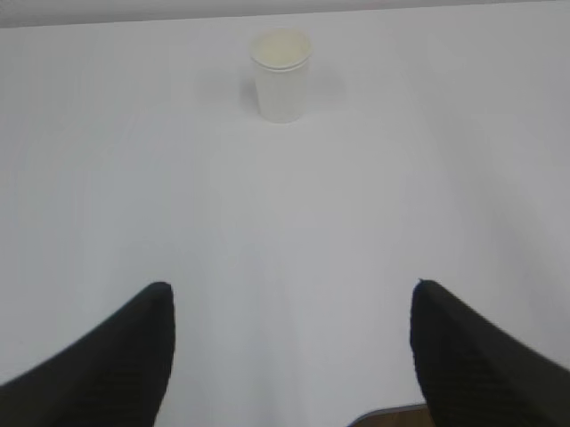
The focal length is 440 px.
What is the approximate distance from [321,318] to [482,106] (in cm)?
33.3

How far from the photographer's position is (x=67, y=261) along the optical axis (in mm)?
400

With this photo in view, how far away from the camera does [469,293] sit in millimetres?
373

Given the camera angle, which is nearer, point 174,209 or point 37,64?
point 174,209

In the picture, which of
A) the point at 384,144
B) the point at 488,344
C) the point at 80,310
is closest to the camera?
the point at 488,344

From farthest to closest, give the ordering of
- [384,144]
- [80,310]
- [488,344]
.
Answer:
1. [384,144]
2. [80,310]
3. [488,344]

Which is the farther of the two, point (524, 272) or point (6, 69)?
point (6, 69)

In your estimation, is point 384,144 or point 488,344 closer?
point 488,344

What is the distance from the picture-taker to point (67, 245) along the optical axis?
41.1cm

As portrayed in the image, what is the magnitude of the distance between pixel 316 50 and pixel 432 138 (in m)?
0.21

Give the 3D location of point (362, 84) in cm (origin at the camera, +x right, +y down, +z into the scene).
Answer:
(9.8, -14.4, 55.4)

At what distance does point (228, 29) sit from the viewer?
0.63 meters

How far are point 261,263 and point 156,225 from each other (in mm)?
112

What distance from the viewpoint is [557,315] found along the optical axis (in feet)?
1.18

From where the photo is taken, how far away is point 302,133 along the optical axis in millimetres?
502

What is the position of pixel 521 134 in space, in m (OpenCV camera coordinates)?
(0.262, -0.071, 0.490)

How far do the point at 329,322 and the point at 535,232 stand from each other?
214 millimetres

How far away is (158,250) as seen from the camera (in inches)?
15.96

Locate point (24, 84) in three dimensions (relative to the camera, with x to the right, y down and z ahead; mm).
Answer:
(-332, -147, 564)

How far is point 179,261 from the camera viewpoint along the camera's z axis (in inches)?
15.66

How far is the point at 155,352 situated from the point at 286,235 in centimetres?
31.8

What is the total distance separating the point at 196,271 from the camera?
15.40 inches

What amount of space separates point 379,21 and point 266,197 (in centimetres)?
35.8
